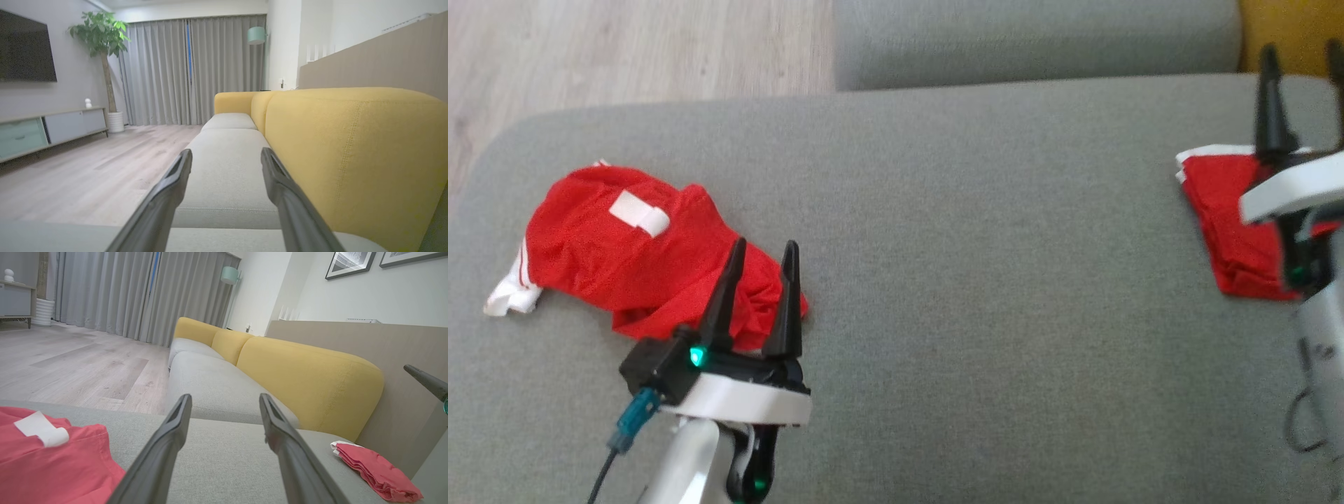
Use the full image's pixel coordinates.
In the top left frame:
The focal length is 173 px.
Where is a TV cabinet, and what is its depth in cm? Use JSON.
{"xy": [46, 129], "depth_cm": 179.6}
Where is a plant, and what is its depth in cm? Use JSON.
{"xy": [101, 39], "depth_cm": 256.5}
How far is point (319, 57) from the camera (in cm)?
147.3
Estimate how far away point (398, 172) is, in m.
0.397
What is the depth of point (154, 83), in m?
3.508
